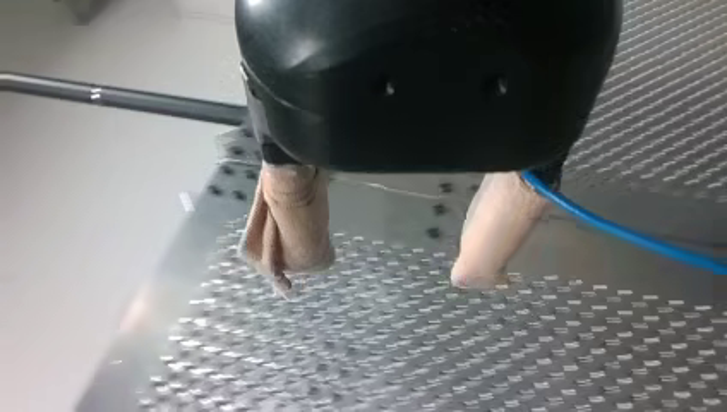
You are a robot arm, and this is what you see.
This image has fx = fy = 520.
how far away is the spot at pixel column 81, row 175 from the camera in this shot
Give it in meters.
1.466
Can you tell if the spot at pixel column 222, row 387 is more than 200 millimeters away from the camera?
Yep
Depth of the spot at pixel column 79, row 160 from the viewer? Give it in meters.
1.501
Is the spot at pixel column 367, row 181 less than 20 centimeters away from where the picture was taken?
Nope
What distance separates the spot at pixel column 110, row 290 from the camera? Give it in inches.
48.5
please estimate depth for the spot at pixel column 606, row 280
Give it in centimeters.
45.4
